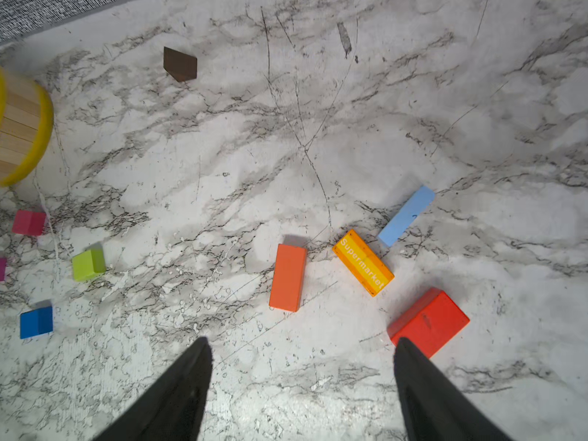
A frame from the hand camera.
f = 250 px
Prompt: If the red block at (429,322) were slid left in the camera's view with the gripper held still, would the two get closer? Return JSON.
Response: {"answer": "yes"}

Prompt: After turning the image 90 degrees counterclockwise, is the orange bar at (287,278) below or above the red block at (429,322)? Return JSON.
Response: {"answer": "below"}

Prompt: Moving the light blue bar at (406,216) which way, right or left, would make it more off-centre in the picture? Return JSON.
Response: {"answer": "right"}

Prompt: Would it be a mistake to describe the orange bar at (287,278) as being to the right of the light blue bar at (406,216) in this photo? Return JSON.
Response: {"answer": "yes"}

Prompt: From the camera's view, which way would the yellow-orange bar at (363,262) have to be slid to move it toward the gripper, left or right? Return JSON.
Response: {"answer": "left"}

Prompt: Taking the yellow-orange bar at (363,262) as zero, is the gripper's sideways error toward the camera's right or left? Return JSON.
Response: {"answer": "left"}

